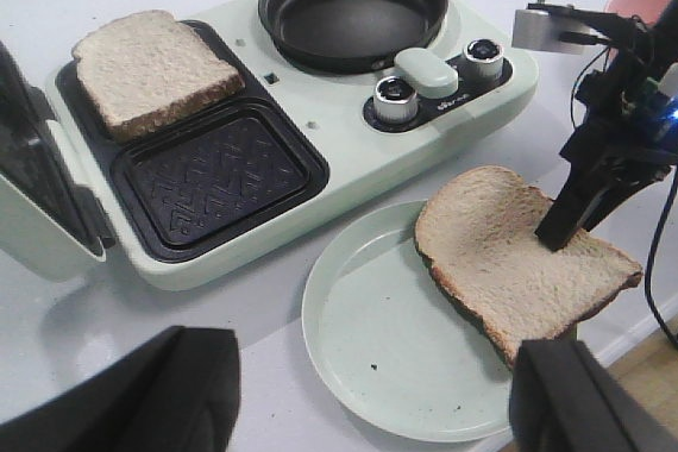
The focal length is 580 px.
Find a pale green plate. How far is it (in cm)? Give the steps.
Pixel: (395, 352)
Edge pixels: (341, 231), (447, 440)
Size in pixels = √((447 − 341)² + (440 − 231)²) = 234 px
Physical size ≈ 16.4 cm
Distance = focal length × physical size / size in pixels = 580 × 16.4 / 234 = 40.6 cm
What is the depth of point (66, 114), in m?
0.458
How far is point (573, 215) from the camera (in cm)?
36.9
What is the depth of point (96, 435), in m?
0.076
